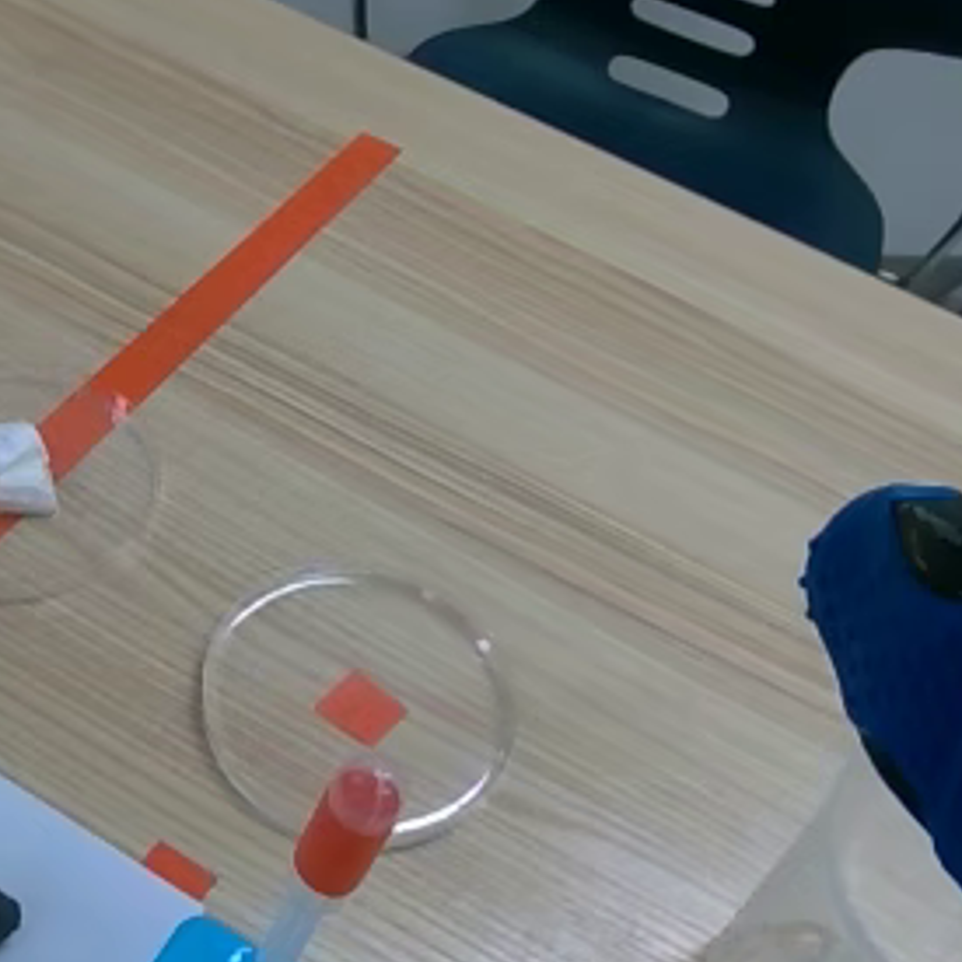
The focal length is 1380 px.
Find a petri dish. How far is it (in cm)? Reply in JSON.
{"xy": [337, 666], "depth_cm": 41.0}
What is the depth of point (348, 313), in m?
0.511
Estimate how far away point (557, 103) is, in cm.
116.5
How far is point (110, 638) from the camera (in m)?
0.401
